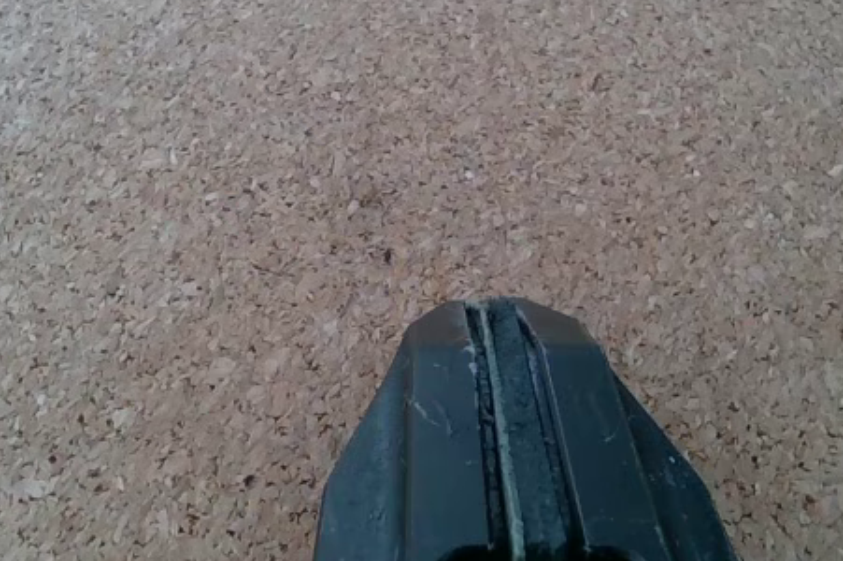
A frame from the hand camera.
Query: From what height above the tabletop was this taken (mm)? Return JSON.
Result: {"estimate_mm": 100}
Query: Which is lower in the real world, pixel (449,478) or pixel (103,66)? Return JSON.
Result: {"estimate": "pixel (103,66)"}
